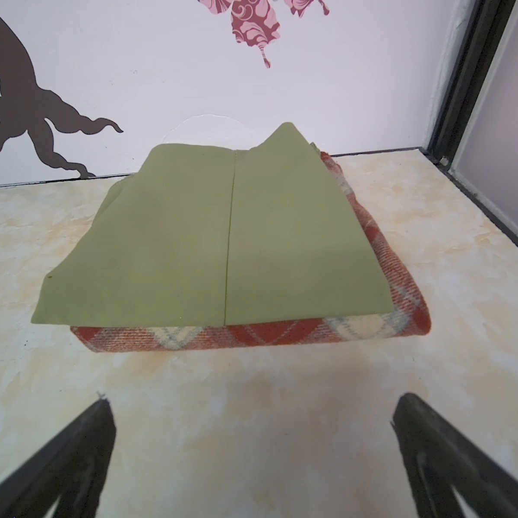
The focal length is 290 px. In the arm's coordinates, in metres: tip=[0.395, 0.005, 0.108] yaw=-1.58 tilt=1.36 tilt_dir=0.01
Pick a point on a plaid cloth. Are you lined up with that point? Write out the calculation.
Plaid cloth: pixel (409, 320)
Where the gripper would land if lowered straight down: (264, 497)
Offset right in the image ≈ 0.103 m
Offset up in the image ≈ 0.081 m
Image right, in the arm's axes = (cos(yaw), sin(yaw)) = (cos(-1.58), sin(-1.58)) = (-0.009, -1.000)
Image up, in the arm's axes = (-sin(yaw), cos(yaw)) = (1.000, -0.009)
Move = offset right · image right + offset up · image up = 0.103 · (-0.009, -1.000) + 0.081 · (1.000, -0.009) = (0.080, -0.104) m
Target = tip + move = (0.395, 0.005) + (0.080, -0.104) = (0.475, -0.099) m
Length of the move = √(0.080² + (-0.104)²) = 0.131 m
Lined up (within 0.02 m)? 0.131 ≥ 0.02, so no
